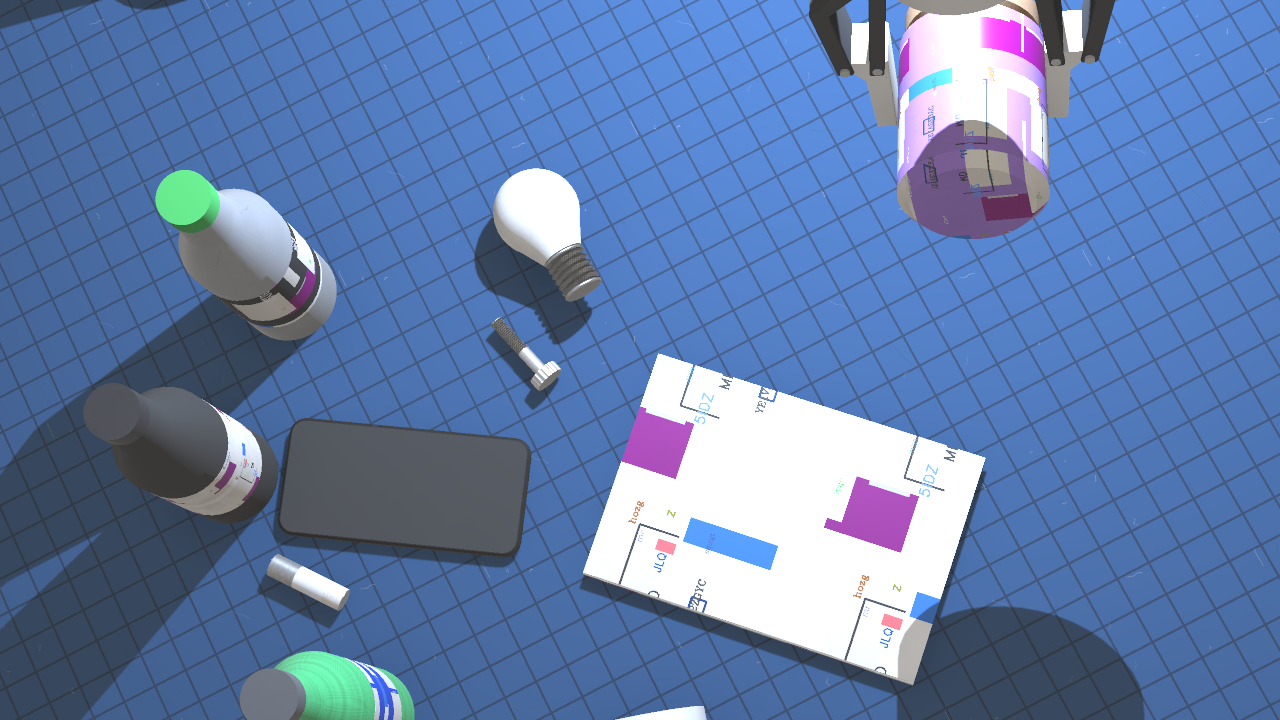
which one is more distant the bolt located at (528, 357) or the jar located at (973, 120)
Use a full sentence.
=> Of the pair the bolt located at (528, 357) and the jar located at (973, 120), the one farther out is the bolt.
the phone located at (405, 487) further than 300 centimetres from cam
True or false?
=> false
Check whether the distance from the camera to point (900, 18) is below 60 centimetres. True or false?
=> false
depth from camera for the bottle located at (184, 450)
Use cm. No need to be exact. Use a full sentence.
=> The bottle located at (184, 450) is at a depth of 126 centimetres.
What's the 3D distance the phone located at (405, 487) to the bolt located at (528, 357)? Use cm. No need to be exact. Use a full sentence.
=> Measured in 3D, the distance from the phone located at (405, 487) to the bolt located at (528, 357) is 11 centimetres.
